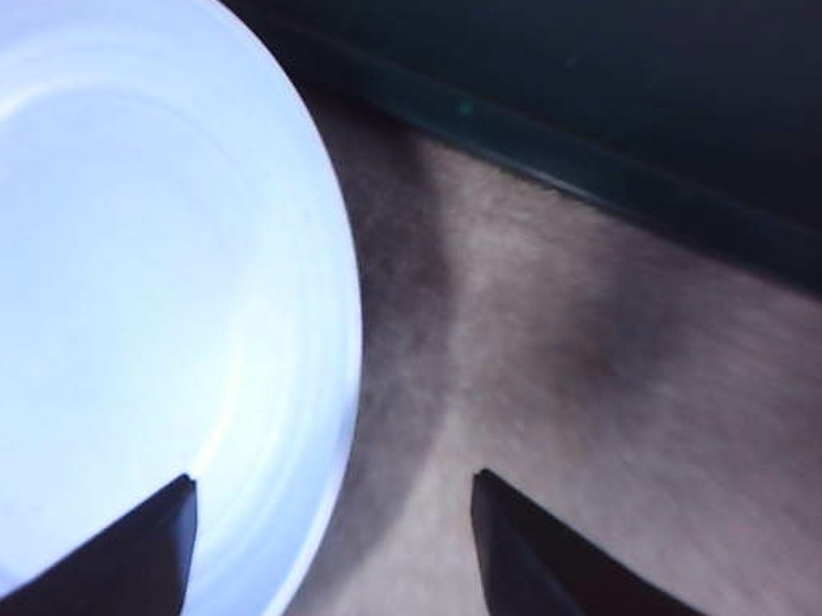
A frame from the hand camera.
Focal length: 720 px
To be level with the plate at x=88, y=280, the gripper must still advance 9.2 centimetres.
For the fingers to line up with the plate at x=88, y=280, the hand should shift 7.1 centimetres left.
